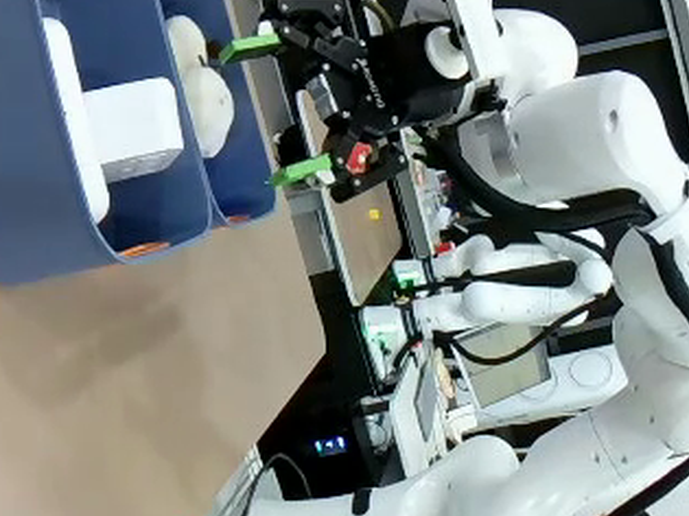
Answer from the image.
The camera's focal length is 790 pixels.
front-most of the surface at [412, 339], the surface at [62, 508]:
surface at [62, 508]
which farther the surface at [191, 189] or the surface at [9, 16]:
surface at [191, 189]
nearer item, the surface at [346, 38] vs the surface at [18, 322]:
surface at [18, 322]
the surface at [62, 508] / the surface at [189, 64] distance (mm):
455
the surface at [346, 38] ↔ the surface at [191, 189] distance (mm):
168
